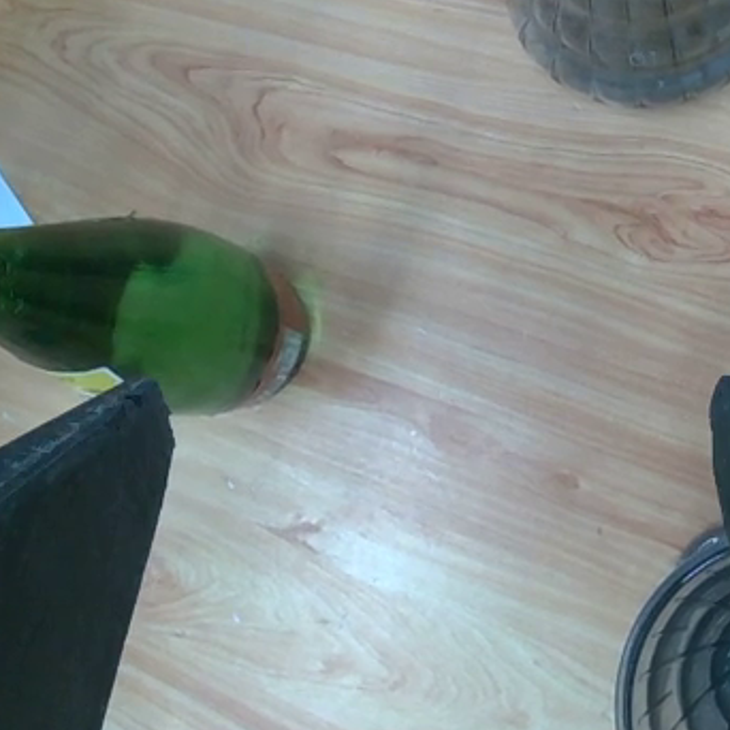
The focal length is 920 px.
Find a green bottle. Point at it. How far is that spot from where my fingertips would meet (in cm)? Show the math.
Where the fingertips would meet: pixel (404, 402), depth: about 14.9 cm
Green bottle: pixel (120, 297), depth: about 27.0 cm
Forward = object depth - fingertip depth = 27.0 - 14.9 = 12.1 cm
Right of the fingertips: about -8.9 cm
Down from the fingertips: about -1.6 cm
Total distance = sqrt(forward^2 + right^2 + down^2) = sqrt(12.1^2 + (-8.9)^2 + (-1.6)^2) = 15.1 cm
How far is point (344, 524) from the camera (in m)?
0.368
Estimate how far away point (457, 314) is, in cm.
36.8
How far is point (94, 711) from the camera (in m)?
0.119
